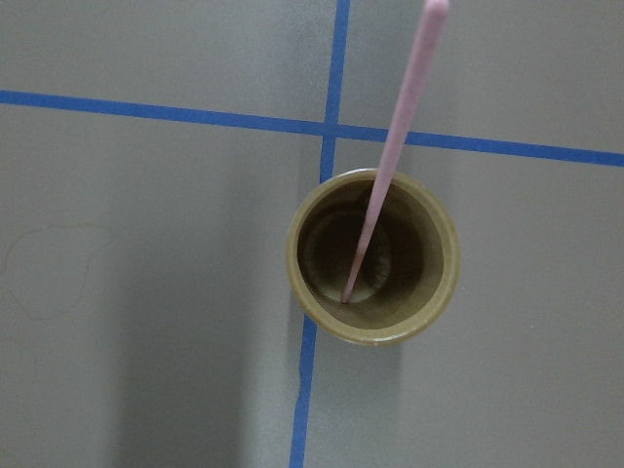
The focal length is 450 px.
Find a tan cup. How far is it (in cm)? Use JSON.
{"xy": [408, 277], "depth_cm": 27.9}
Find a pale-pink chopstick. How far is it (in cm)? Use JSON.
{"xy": [400, 119], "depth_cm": 17.5}
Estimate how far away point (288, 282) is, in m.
0.336
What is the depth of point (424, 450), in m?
0.333
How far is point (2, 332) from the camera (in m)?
0.330
